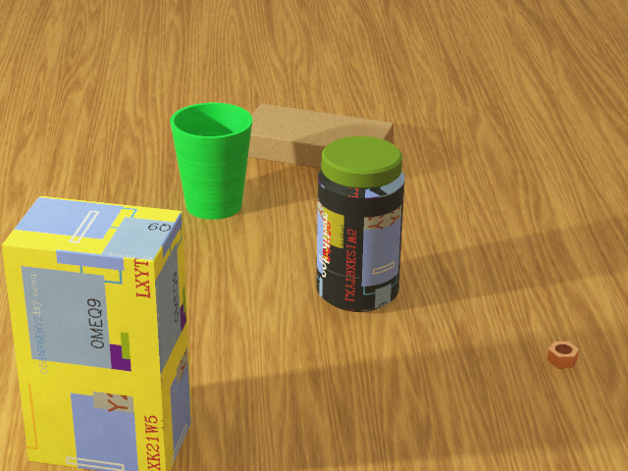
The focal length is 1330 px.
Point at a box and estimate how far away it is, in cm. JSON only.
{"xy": [305, 133], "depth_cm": 123.2}
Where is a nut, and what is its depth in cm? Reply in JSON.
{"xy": [562, 354], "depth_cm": 95.8}
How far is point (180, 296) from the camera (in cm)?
83.5
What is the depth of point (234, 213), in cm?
114.7
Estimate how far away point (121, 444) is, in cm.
84.3
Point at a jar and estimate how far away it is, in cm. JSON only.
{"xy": [359, 223], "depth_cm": 97.4}
